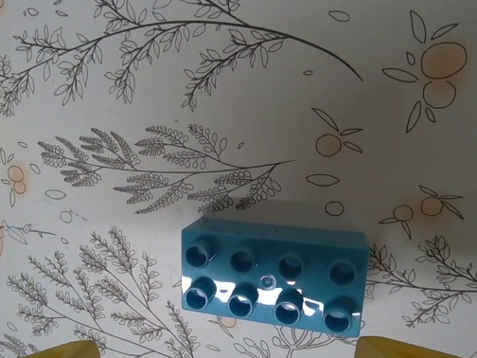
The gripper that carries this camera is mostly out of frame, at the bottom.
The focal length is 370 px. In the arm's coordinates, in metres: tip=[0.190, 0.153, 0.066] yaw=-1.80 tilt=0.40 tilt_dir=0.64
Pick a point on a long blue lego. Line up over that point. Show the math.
Long blue lego: pixel (270, 274)
Spot straight below the gripper: (258, 299)
Error right in the image ≈ 0.004 m
Error up in the image ≈ 0.009 m
Image right, in the arm's axes = (cos(yaw), sin(yaw)) = (cos(-1.80), sin(-1.80)) = (-0.227, -0.974)
Image up, in the arm's axes = (-sin(yaw), cos(yaw)) = (0.974, -0.227)
Move = error right × image right + error up × image up = 0.004 × (-0.227, -0.974) + 0.009 × (0.974, -0.227) = (0.008, -0.006) m
Target = tip + move = (0.190, 0.153) + (0.008, -0.006) = (0.198, 0.147) m
Length of the move = √(0.008² + (-0.006)²) = 0.010 m
Lined up already (within 0.02 m)? 0.010 < 0.02, so yes
